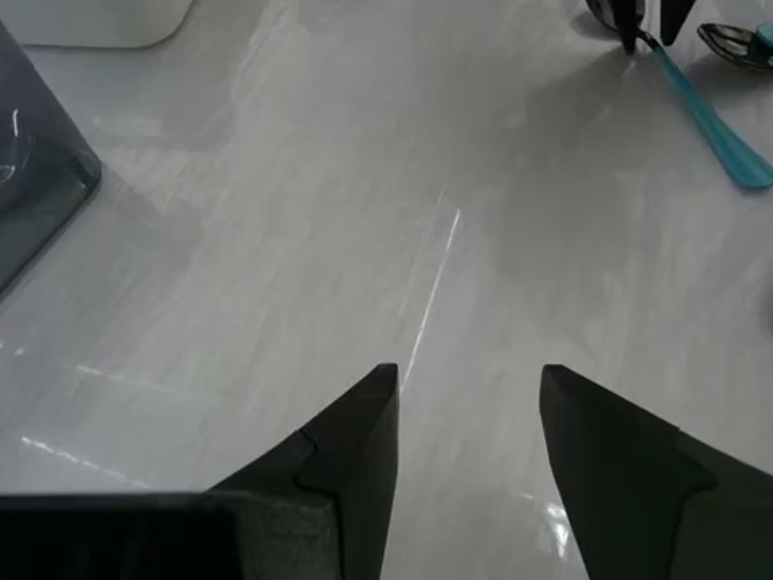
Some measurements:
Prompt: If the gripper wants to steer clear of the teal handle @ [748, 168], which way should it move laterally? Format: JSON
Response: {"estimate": "left"}

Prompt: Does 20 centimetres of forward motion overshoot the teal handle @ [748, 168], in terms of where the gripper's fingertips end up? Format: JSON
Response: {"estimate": true}

